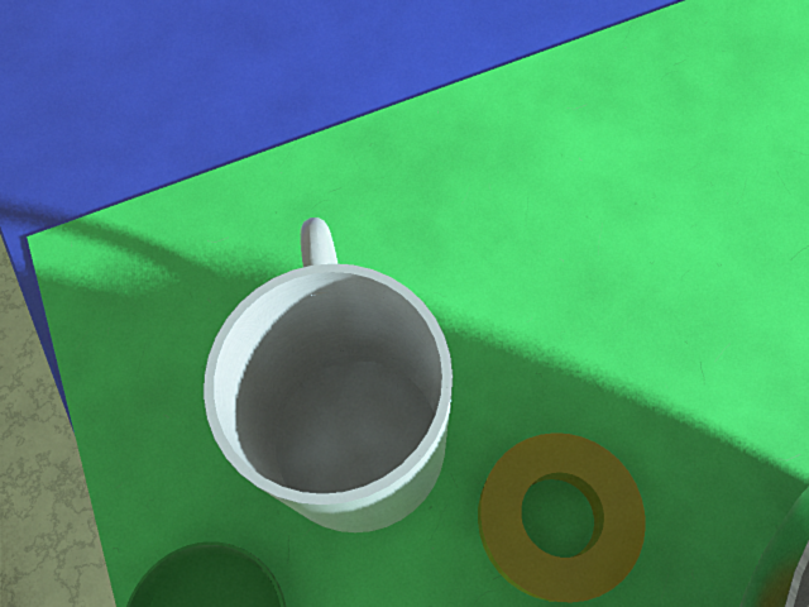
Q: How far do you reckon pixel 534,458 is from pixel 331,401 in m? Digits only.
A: 0.089
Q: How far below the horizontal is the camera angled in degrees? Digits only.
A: 68
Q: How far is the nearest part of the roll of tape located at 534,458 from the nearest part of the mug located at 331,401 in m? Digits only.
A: 0.019
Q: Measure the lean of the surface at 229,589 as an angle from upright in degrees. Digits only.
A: 90
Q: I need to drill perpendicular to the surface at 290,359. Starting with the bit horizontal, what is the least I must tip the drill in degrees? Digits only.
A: 0
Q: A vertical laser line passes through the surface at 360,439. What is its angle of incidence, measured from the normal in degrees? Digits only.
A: 0
